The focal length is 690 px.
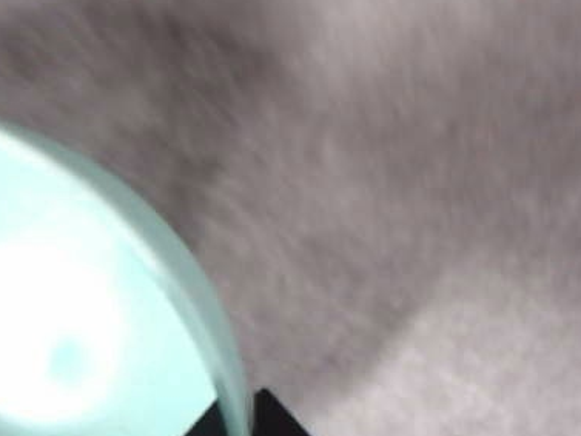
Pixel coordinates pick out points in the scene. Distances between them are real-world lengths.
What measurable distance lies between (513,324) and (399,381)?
0.028 metres

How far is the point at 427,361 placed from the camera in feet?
0.518

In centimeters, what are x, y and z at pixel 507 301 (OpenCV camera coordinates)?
(4.6, 1.8, 15.2)

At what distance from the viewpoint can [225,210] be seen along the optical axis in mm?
150

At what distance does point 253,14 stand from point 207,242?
0.049 meters

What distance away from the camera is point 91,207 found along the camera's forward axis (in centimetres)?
9.4

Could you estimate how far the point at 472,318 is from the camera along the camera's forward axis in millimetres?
154

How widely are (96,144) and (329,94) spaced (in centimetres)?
5.0

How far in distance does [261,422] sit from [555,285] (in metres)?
0.076

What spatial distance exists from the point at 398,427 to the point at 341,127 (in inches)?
2.86

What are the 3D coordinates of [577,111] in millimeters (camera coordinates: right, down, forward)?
(55, -20, 139)

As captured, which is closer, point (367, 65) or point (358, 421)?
point (367, 65)

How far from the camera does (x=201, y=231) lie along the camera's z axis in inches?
5.98

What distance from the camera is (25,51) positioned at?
5.60 inches

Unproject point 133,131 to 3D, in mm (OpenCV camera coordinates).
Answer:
(-33, -18, 146)

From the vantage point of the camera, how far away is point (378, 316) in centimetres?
15.5

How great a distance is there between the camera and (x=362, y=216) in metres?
0.148

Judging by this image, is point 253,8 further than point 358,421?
No

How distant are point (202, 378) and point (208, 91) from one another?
58 mm

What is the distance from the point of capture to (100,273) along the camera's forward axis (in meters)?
0.145
